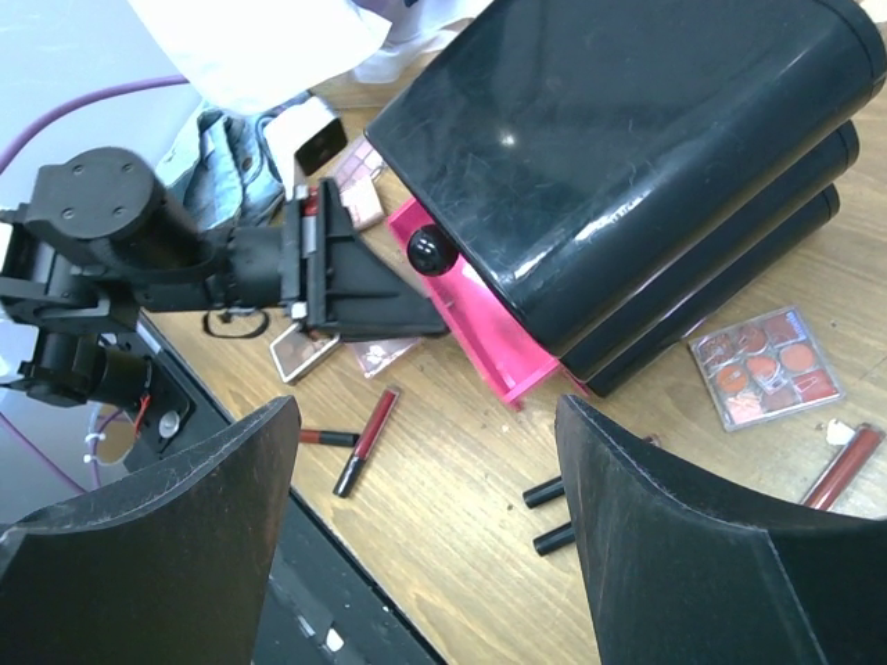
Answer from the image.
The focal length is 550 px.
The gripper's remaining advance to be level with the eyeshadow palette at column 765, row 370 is 0.128 metres.
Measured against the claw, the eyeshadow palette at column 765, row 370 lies right.
